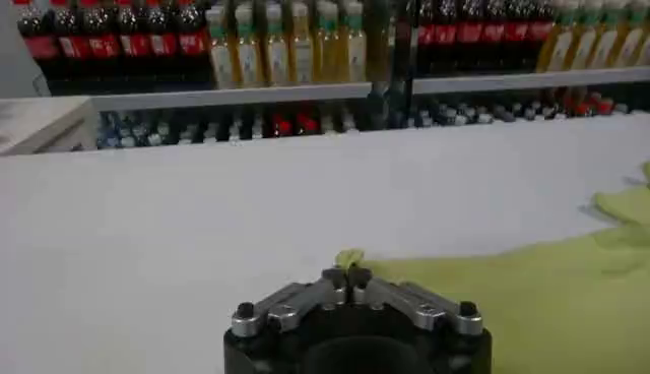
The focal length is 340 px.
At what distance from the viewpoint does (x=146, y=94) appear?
878 mm

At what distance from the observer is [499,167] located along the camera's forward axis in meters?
0.393

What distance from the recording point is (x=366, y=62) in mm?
948

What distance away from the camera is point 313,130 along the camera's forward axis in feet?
3.295

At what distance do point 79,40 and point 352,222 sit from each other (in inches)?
35.79

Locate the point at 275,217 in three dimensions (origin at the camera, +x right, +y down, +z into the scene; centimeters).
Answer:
(-4.7, 2.5, 31.2)

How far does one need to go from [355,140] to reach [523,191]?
0.209 m

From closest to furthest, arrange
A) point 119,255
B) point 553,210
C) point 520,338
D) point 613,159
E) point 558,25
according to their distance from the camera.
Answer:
point 520,338 → point 119,255 → point 553,210 → point 613,159 → point 558,25

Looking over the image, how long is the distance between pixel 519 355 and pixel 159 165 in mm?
394

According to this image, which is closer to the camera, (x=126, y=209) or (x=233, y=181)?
(x=126, y=209)

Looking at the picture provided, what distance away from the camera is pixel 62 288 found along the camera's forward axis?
0.240 meters

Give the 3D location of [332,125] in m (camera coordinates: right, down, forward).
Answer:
(0.022, -0.218, 1.112)

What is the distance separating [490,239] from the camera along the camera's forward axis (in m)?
0.284

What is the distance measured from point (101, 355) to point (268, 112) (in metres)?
0.991

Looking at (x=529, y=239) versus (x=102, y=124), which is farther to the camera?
(x=102, y=124)

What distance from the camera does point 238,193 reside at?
1.140 feet

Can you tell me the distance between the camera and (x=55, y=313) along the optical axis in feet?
0.726

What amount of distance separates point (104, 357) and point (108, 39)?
892 millimetres

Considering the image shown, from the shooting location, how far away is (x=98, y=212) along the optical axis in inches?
12.53

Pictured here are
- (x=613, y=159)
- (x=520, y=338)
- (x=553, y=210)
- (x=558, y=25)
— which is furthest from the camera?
(x=558, y=25)

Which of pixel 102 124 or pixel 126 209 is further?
pixel 102 124

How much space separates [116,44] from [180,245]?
0.804 meters

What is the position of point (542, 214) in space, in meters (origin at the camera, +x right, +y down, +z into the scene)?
(0.204, 0.022, 0.314)
